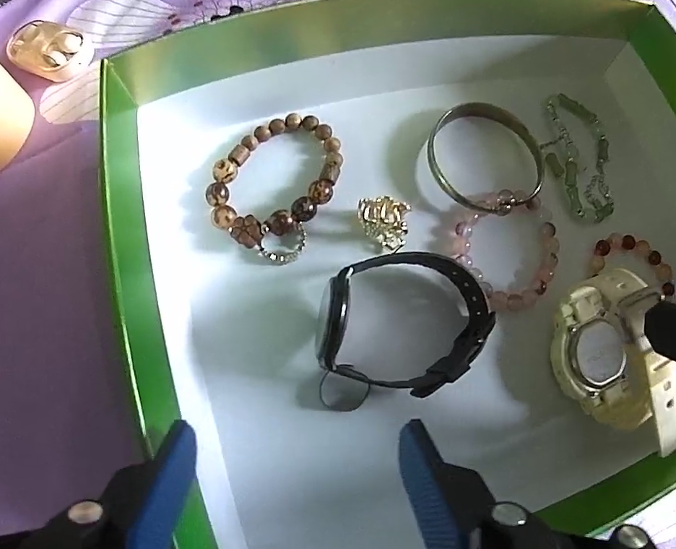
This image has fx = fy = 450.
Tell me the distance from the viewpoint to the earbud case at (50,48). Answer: I'd say 0.212 m.
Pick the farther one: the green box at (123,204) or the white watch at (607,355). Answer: The white watch is the farther one.
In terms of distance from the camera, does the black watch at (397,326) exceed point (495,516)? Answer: yes
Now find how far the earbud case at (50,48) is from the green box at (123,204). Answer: 0.181 m or so.
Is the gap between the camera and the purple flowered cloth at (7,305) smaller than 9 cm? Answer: no
